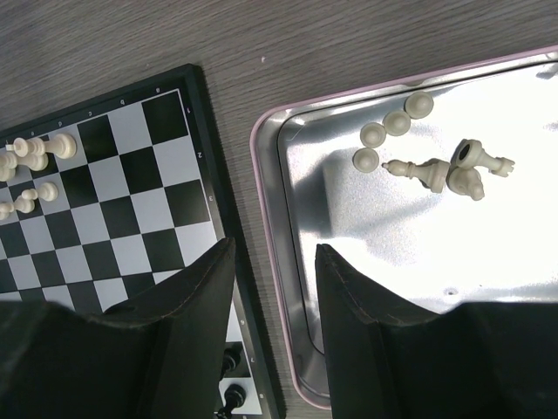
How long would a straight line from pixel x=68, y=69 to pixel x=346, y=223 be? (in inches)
The straight-line distance between pixel x=68, y=69 and pixel x=346, y=223 is 10.1 inches.
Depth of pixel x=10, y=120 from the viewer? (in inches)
In camera coordinates, pixel x=10, y=120 has a depth of 12.0 inches.
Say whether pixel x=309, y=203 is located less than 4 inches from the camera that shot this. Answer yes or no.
No.
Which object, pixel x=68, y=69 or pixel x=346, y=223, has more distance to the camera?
From the camera's viewpoint, the farther of pixel x=68, y=69 and pixel x=346, y=223 is pixel x=68, y=69.
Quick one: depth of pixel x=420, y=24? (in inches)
In this image, the depth of pixel x=420, y=24 is roughly 8.0 inches.
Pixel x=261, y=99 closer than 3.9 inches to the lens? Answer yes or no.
No.
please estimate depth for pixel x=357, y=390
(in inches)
The scene depth at pixel x=357, y=390 is 2.8 inches.
